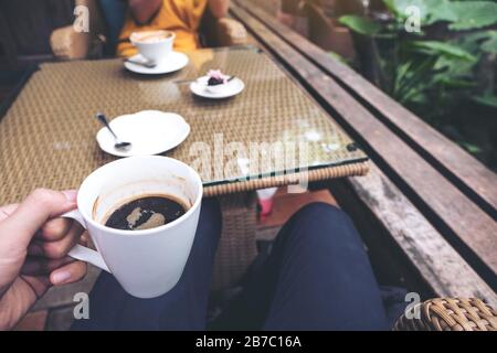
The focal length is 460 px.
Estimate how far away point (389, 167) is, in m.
0.919
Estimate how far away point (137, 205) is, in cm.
60.0
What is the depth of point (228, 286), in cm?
119.1
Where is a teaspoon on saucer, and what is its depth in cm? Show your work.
Pixel: (114, 135)
Opposite edges: (97, 113), (125, 148)
Size in the image = sqrt((125 - 97)^2 + (148 - 113)^2) = 45 px
Real size ≈ 7.4 cm
Distance = focal length * real size / size in the image = 460 * 7.4 / 45 = 75.6 cm
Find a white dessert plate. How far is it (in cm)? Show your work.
Pixel: (220, 93)
Opposite edges: (190, 88), (244, 87)
Size in the image = sqrt((244 - 190)^2 + (88 - 87)^2) = 54 px
Real size ≈ 11.2 cm
Distance = focal length * real size / size in the image = 460 * 11.2 / 54 = 95.4 cm
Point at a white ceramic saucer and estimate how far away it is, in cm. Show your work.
Pixel: (145, 132)
Opposite edges: (96, 139), (189, 127)
Size in the image = sqrt((189 - 96)^2 + (139 - 127)^2) = 94 px
Real size ≈ 16.3 cm
Distance = focal length * real size / size in the image = 460 * 16.3 / 94 = 79.8 cm
